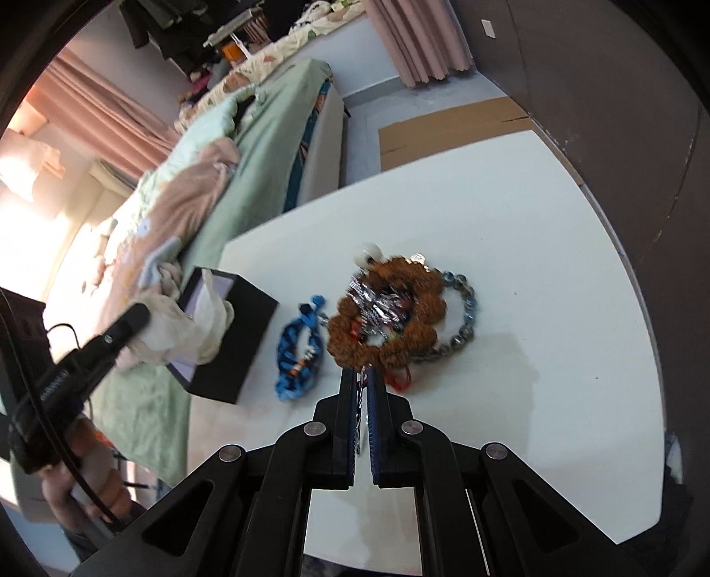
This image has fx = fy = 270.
How far away does the spot at <462, 513> sit from the point where this was shot? I need it in cm. Reply in plain English.
=> Close to 4.4 centimeters.
How far away does the spot at <406, 491> sit from the point where this was shot? I need it in cm. Reply in plain English.
=> Close to 14.7 centimeters.
How far away does the spot at <551, 223> sit from the point where this was shot? I need it in cm. Reply in plain English.
=> Close to 16.7 centimeters.
How far away does the spot at <432, 114> sit from the point where this was shot? I need it in cm. Reply in plain English.
=> Close to 101.5 centimeters.
How far away does the spot at <216, 327> sit from the point where this was shot? I need it in cm. Reply in plain English.
=> Close to 19.1 centimeters.
How far away does the spot at <193, 411> sit from the point where this was shot? I need it in cm. Reply in plain English.
=> Close to 27.0 centimeters.
